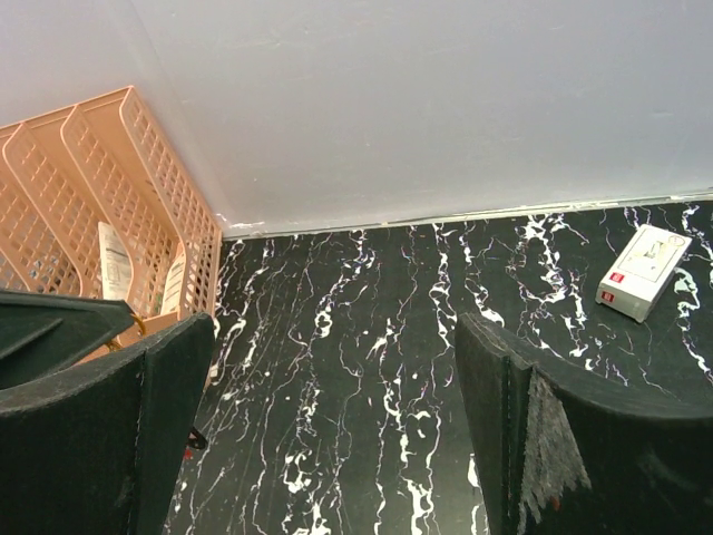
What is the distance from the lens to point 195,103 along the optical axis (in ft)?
2.018

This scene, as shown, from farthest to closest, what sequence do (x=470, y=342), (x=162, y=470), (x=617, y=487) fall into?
1. (x=470, y=342)
2. (x=162, y=470)
3. (x=617, y=487)

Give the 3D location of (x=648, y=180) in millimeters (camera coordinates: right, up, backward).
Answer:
(406, 127, -603)

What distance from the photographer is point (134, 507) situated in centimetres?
9.1

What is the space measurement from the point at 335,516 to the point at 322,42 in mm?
531

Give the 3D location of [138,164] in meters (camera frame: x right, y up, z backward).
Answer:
(-0.332, 0.163, -0.661)

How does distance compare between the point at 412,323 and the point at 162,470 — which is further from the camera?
the point at 412,323

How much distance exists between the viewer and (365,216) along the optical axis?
70.6cm

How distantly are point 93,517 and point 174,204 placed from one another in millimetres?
601

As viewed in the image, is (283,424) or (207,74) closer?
(283,424)

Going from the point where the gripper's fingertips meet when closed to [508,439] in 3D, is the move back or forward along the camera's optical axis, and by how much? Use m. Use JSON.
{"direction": "back", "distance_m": 0.050}

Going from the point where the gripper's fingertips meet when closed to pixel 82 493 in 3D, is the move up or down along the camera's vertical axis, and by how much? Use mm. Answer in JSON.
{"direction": "down", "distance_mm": 21}

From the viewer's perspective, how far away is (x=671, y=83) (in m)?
0.508

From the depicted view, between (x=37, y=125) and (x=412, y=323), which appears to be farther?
(x=37, y=125)

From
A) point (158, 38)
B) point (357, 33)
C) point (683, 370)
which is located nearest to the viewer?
point (683, 370)

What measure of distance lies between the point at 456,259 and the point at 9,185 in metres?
0.664

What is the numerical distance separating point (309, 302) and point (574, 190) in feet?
1.356

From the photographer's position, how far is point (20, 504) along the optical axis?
0.207 ft

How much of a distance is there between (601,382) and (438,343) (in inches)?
17.71

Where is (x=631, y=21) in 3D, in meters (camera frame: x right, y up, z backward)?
(0.296, 0.270, -0.469)

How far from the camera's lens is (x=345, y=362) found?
0.542 metres

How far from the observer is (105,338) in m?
0.249

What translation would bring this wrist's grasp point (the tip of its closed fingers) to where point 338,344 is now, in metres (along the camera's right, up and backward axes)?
(-0.017, -0.077, -0.413)

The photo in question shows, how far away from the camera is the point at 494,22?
490mm

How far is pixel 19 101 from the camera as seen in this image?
0.651 metres

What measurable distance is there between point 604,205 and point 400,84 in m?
0.330

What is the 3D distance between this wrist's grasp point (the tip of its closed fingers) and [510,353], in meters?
0.064
